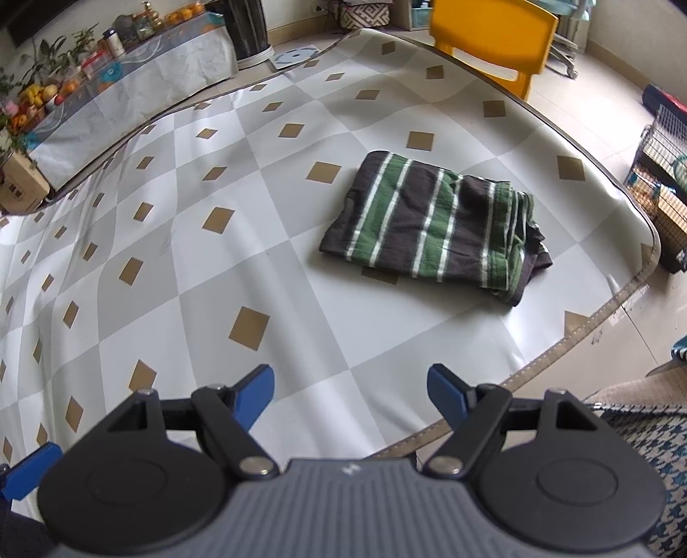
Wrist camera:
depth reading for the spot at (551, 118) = 91.4 centimetres
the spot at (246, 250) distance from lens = 41.0 centimetres
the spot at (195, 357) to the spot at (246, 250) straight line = 15.6 centimetres
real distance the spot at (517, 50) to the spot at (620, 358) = 69.4 centimetres
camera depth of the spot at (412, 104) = 52.4 centimetres
